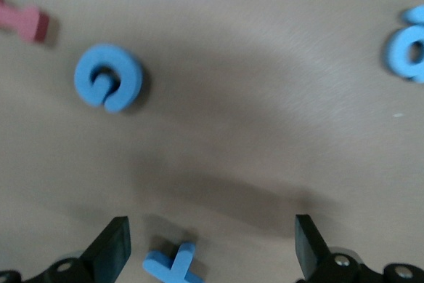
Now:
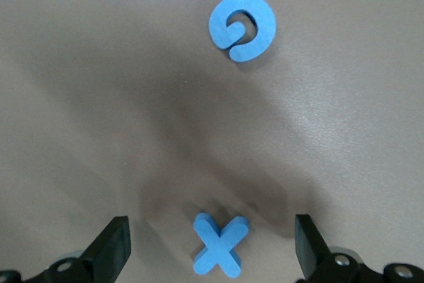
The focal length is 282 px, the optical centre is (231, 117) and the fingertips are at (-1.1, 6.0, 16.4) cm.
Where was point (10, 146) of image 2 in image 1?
out of view
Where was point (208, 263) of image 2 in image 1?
out of view
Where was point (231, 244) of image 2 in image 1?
[182, 272]
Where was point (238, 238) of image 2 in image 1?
[187, 265]
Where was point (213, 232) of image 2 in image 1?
[162, 267]
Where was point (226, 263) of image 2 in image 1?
out of view
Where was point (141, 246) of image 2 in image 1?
out of view
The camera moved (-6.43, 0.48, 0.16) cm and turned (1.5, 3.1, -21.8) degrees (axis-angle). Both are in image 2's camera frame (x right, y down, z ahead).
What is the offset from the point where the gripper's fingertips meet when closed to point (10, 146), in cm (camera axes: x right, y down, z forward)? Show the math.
In image 1: out of view, so can't triangulate
Depth ≈ 14.9 cm
Right of the camera = (x − centre x) × depth ÷ focal length = (10 − 231) × 14.9 ÷ 282 = -11.7 cm
Down from the camera = (y − centre y) × depth ÷ focal length = (146 − 117) × 14.9 ÷ 282 = 1.5 cm
From the fingertips = (right, down, depth) − fingertips = (-11.7, 1.5, 14.9) − (-1.1, 6.0, 16.4) = (-10.6, -4.5, -1.5) cm
Would closing now pinch that exact spot? no
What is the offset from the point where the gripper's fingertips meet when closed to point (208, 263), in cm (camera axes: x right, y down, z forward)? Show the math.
In image 1: out of view, so can't triangulate
Depth ≈ 14.8 cm
Right of the camera = (x − centre x) × depth ÷ focal length = (208 − 231) × 14.8 ÷ 282 = -1.2 cm
Down from the camera = (y − centre y) × depth ÷ focal length = (263 − 117) × 14.8 ÷ 282 = 7.7 cm
From the fingertips = (right, down, depth) − fingertips = (-1.2, 7.7, 14.8) − (-1.1, 6.0, 16.4) = (-0.1, 1.7, -1.6) cm
Would closing now pinch that exact spot? maybe
